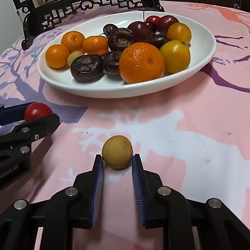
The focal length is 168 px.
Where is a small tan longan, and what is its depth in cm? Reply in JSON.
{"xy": [116, 152], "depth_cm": 12.0}
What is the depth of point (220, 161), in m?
0.114
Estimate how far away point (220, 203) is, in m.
0.063
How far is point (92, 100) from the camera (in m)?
0.187
